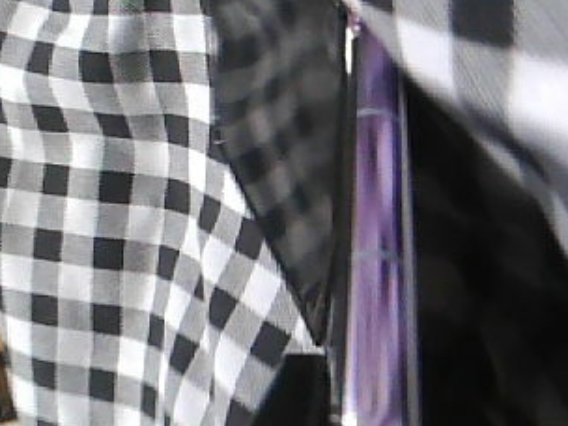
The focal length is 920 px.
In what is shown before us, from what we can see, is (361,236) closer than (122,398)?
Yes

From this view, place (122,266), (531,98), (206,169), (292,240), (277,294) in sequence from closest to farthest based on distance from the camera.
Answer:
(531,98) → (292,240) → (277,294) → (206,169) → (122,266)

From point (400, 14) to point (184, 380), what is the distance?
16.5 cm

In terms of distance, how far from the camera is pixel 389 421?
9.5cm

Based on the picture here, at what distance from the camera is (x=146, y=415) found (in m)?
0.279

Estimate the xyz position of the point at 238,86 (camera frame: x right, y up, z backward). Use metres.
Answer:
(-0.009, 0.027, -0.197)

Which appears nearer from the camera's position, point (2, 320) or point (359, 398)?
point (359, 398)

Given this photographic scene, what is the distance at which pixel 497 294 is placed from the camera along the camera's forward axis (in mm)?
138

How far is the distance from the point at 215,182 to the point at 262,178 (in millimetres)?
63

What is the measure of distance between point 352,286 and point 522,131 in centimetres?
2.7

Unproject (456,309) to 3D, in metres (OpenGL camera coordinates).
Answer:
(0.028, -0.015, -0.146)

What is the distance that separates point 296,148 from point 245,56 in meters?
0.027

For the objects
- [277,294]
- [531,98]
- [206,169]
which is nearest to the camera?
[531,98]

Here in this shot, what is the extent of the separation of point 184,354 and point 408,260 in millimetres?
156

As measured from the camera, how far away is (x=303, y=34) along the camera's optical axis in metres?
0.169

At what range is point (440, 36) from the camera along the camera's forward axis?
10.5 centimetres

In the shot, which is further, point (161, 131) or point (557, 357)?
point (161, 131)

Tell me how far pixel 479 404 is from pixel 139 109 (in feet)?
0.634

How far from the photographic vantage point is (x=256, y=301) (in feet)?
0.762

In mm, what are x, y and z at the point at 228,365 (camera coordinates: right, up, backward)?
(-13, -38, -233)

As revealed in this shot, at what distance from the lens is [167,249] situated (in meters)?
0.280

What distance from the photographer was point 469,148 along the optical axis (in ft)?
0.420

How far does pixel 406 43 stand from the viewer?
0.111 meters
